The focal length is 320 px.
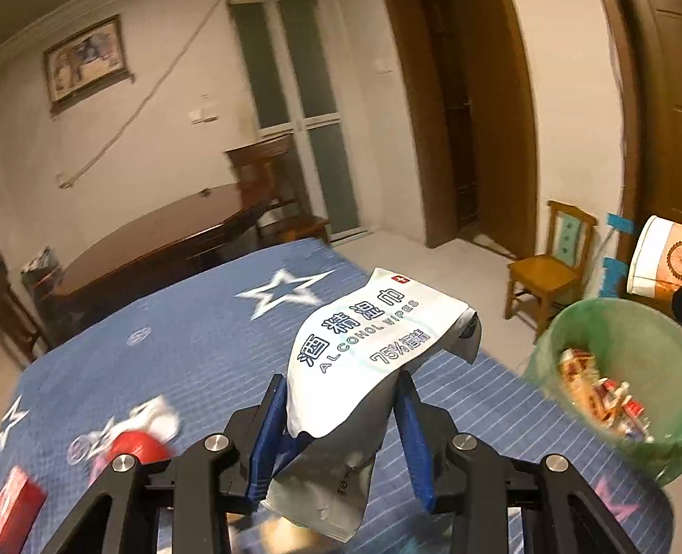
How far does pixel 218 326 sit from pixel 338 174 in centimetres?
202.5

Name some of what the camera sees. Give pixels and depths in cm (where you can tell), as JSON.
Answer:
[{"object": "apple", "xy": [137, 450], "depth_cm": 17.7}, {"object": "alcohol wipes packet", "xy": [373, 340], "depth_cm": 10.5}, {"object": "blue tablecloth", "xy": [194, 340], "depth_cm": 40.8}, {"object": "green bin", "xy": [655, 355]}]

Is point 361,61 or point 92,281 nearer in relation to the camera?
point 92,281

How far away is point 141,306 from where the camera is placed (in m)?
0.529

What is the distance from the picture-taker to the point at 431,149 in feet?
5.926

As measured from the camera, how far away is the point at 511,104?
1.370m

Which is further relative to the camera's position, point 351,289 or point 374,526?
point 351,289

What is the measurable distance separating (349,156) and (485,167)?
962 mm

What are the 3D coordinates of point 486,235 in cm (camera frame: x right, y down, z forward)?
(99.6, -29.8, 203.5)

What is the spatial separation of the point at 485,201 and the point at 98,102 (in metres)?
2.558

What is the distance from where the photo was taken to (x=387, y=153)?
6.770 feet

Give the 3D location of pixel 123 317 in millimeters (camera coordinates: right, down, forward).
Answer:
(-416, 70, 510)

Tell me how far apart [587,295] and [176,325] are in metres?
1.454

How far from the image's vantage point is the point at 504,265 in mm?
1688

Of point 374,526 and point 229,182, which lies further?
point 229,182

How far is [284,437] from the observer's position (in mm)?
89

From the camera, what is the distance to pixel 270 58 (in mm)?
1745

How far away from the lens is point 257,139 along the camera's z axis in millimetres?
1889
